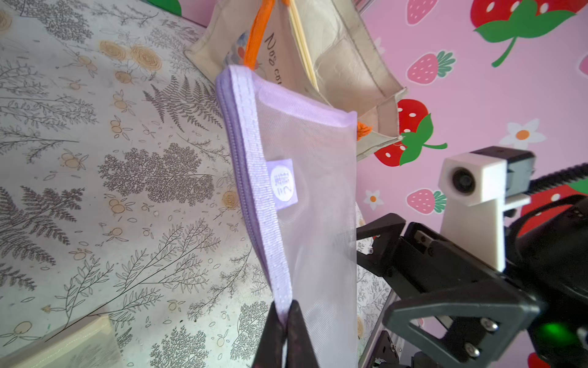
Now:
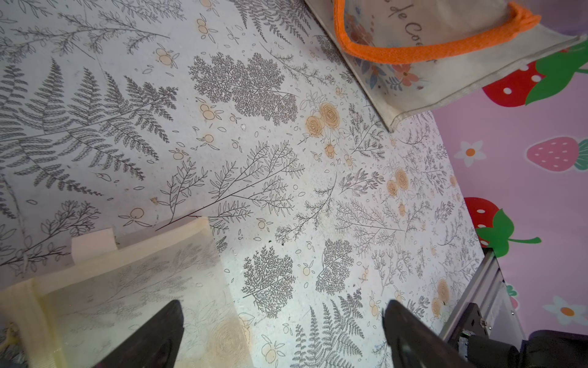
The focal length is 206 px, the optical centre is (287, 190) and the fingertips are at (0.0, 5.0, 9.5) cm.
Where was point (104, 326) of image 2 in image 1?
out of view
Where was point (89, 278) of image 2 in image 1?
out of view
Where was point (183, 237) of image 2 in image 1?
[78, 343]
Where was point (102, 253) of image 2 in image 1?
out of view
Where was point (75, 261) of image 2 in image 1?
out of view
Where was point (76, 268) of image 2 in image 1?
out of view
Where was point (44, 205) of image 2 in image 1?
out of view
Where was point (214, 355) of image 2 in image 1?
out of view
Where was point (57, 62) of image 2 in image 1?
out of view
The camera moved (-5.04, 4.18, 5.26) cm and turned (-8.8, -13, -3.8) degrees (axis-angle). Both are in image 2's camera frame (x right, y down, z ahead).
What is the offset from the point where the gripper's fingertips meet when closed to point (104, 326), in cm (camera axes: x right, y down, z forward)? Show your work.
In image 1: out of view, so can't triangulate
Depth by eye ≈ 14.0 cm
Right of the camera ≈ -12.4 cm
Down from the camera ≈ 8.7 cm
Offset = (right, down, depth) - fingertips = (-12.4, 8.7, 14.0) - (0.0, 5.0, 9.5) = (-12.4, 3.7, 4.5) cm
Between the fingers? no
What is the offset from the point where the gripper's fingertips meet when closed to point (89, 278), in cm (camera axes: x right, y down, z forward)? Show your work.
In image 1: out of view, so can't triangulate
Depth by eye ≈ 13.4 cm
Right of the camera ≈ -12.9 cm
Down from the camera ≈ 5.3 cm
Offset = (right, down, depth) - fingertips = (-12.9, 5.3, 13.4) - (0.0, 5.0, 9.5) = (-12.9, 0.3, 3.9) cm
Between the fingers? no
